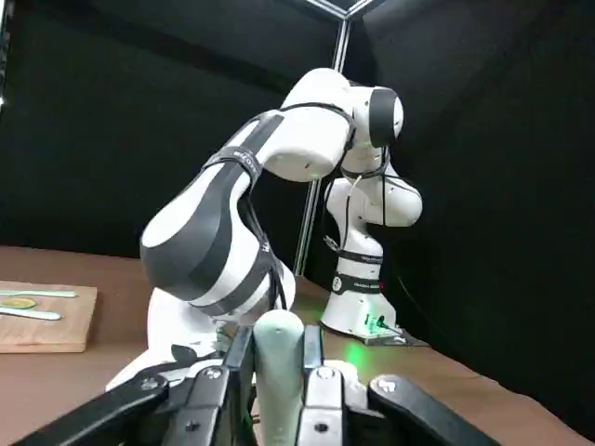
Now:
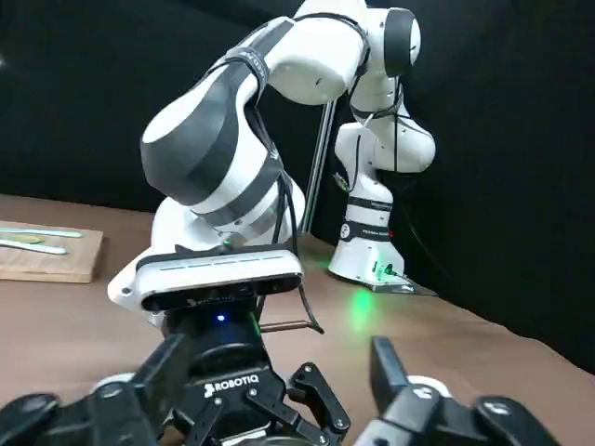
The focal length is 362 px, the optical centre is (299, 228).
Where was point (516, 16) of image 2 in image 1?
[491, 82]
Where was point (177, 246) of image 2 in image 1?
[173, 347]
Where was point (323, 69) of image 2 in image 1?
[311, 155]
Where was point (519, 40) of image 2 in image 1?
[495, 104]
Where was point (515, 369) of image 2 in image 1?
[506, 434]
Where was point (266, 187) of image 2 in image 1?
[258, 280]
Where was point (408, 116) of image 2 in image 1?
[396, 175]
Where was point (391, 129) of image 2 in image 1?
[379, 188]
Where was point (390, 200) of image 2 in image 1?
[380, 253]
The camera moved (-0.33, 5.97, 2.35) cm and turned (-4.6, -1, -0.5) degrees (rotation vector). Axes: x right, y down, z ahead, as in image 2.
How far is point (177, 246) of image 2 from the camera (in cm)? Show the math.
Same point in image 1: (173, 347)
Lens distortion: small
Without the rotation = (173, 347) rotated by (4.6, 1, 0.5) degrees = (182, 314)
Shift in y = 314 − 246 = 68 px
Pixels from centre = 314 − 228 = 86 px
Depth = (focal length × move down − pixels from centre × move ahead) / shift = (362 × 5.97 − 86 × 2.35) / 68 = (2161.14 − 202.1) / 68 = 1959.04 / 68 = 28.8 cm
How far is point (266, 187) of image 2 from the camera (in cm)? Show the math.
Same point in image 1: (258, 280)
Lens distortion: small
Without the rotation = (258, 280) rotated by (4.6, 1, 0.5) degrees = (264, 250)
Shift in y = 250 − 187 = 63 px
Pixels from centre = 250 − 228 = 22 px
Depth = (focal length × move down − pixels from centre × move ahead) / shift = (362 × 5.97 − 22 × 2.35) / 63 = (2161.14 − 51.7) / 63 = 2109.44 / 63 = 33.5 cm
